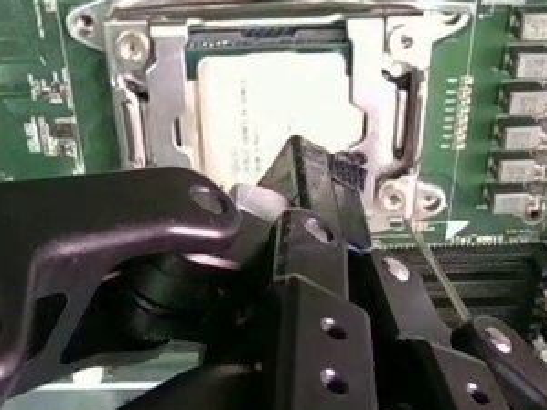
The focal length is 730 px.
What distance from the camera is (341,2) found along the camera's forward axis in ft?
0.60

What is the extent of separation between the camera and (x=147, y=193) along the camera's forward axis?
0.347 feet

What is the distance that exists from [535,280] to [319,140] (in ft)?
0.28

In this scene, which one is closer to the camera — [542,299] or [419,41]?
[419,41]

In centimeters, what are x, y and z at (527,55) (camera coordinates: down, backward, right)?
(-3.8, -18.6, 6.4)

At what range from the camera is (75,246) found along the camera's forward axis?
0.295 feet

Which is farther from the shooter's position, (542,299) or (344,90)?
(542,299)

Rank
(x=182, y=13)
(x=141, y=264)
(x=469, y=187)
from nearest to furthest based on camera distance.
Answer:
1. (x=141, y=264)
2. (x=182, y=13)
3. (x=469, y=187)

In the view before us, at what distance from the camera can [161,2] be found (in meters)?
0.18

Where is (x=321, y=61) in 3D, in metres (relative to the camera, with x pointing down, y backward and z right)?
(-0.036, -0.185, 0.012)

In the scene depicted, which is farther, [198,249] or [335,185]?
[335,185]

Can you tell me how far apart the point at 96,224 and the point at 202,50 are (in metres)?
0.10

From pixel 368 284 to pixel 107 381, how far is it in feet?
0.47

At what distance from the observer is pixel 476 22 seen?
18.9 centimetres

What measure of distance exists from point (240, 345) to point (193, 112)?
4.01 inches

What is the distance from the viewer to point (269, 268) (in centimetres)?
11.2

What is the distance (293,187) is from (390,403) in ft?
0.17

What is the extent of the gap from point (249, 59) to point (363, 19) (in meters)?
0.03

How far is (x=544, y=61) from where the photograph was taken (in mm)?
187

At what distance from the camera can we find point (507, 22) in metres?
0.19

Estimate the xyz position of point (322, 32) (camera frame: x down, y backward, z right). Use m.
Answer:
(-0.044, -0.186, 0.012)

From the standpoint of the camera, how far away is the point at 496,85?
7.76 inches

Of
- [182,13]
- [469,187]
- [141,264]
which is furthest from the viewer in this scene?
[469,187]
